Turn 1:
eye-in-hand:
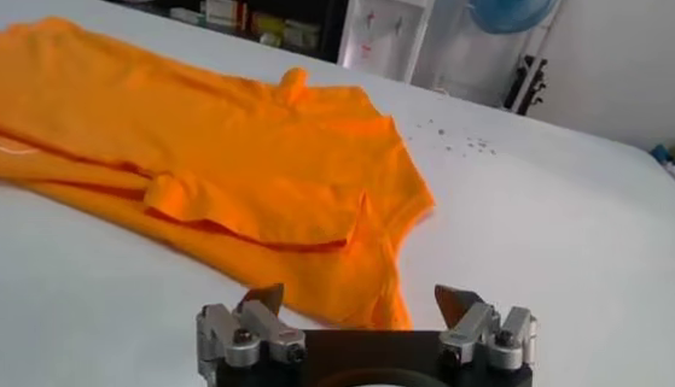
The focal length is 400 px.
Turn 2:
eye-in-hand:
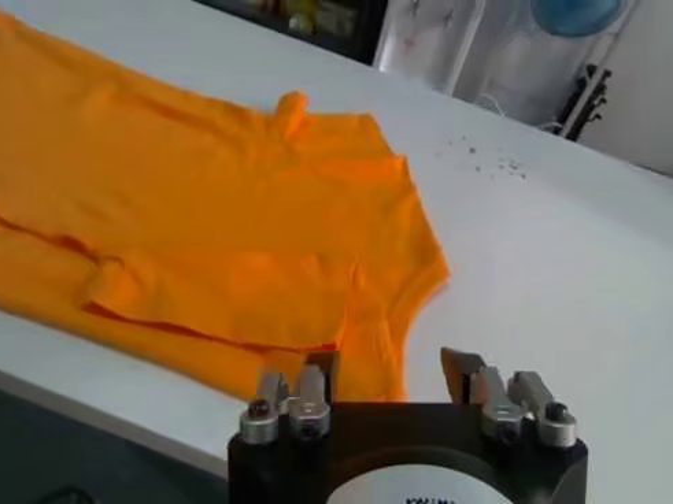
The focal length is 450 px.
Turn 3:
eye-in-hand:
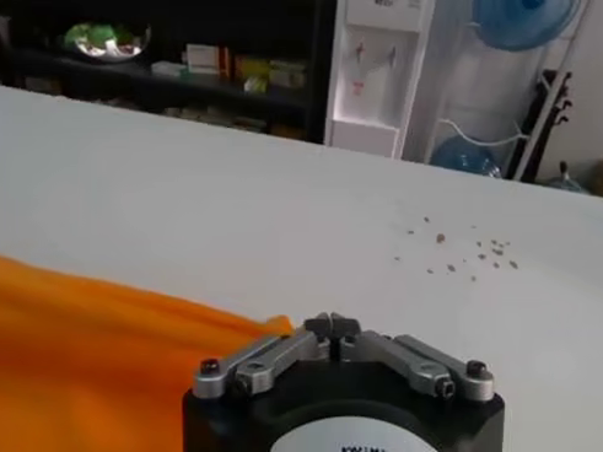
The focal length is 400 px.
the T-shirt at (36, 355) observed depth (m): 0.259
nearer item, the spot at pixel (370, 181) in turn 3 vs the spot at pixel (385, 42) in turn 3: spot at pixel (370, 181) in turn 3
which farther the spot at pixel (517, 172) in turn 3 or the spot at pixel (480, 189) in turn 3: spot at pixel (517, 172) in turn 3
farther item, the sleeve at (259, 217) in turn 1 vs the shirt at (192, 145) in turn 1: shirt
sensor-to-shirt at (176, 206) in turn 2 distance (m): 0.372
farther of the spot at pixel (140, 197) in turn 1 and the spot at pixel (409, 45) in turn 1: spot at pixel (409, 45) in turn 1
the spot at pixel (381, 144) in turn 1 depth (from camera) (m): 0.454
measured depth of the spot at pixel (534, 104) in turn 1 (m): 1.787
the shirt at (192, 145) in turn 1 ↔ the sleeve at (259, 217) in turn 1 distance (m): 0.121
